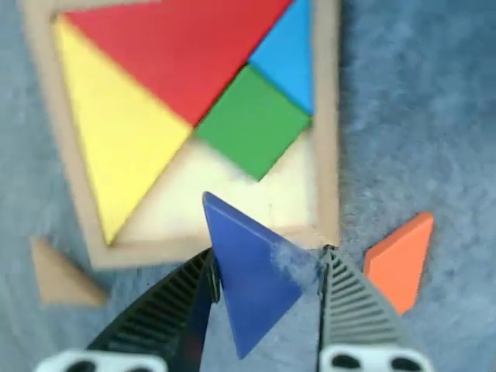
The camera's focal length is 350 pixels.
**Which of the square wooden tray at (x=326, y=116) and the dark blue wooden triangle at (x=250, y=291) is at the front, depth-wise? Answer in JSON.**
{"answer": "dark blue wooden triangle"}

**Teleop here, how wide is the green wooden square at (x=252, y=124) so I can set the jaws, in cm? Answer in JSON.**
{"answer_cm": 3.5}

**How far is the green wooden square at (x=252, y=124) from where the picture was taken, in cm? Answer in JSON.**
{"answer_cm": 14.6}

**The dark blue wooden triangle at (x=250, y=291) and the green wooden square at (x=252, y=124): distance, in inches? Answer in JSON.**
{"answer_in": 2.7}

